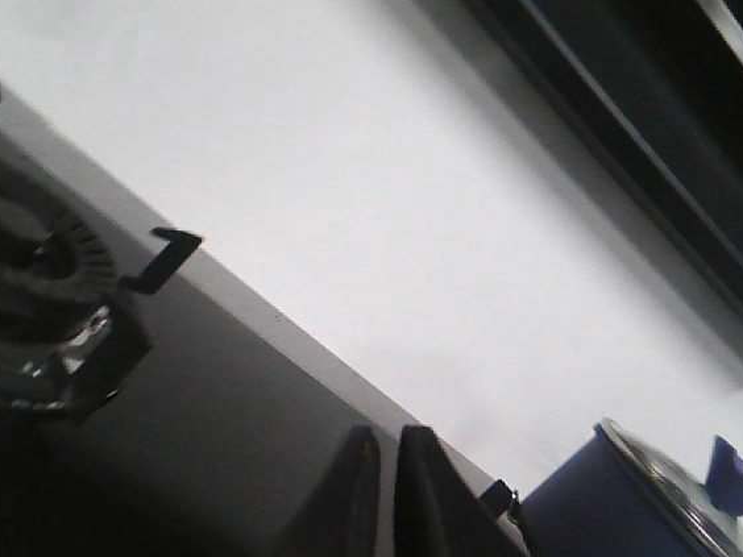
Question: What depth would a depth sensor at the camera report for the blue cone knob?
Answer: about 40.8cm

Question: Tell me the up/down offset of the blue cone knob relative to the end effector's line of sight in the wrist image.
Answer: 19.0cm down

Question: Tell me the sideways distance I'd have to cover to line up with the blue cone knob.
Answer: 21.7cm to the right

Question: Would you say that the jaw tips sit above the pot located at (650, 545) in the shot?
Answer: yes

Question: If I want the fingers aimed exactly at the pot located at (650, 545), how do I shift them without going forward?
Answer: 14.4cm to the right and 18.6cm down

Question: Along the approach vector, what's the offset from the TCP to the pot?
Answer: about 18.8cm

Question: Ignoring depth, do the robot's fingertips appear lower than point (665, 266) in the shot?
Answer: yes

